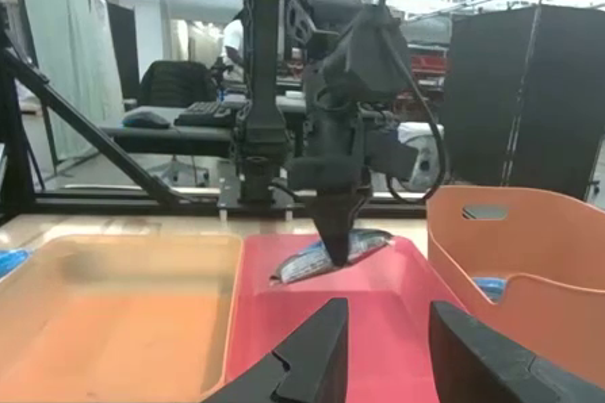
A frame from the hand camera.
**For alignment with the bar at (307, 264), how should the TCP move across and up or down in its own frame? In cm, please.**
5.3 to the left; 13.0 down

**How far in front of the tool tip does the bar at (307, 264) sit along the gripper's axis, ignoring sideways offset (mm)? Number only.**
324

